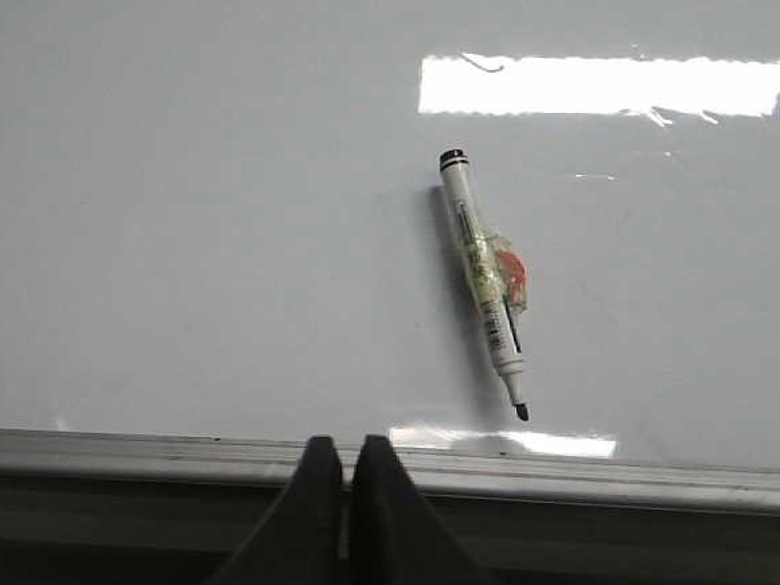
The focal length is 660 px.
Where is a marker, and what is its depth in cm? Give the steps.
Location: (474, 236)
Opposite edges: (454, 149), (527, 419)
Size in the image = sqrt((527 - 454)**2 + (419 - 149)**2) = 280 px
Real size ~ 13.6 cm
Depth = focal length * real size / size in the image = 660 * 13.6 / 280 = 32.1 cm
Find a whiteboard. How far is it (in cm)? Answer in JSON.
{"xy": [183, 229], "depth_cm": 34.7}
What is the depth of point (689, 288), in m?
0.34
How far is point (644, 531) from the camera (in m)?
0.32
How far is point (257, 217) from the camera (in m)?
0.35
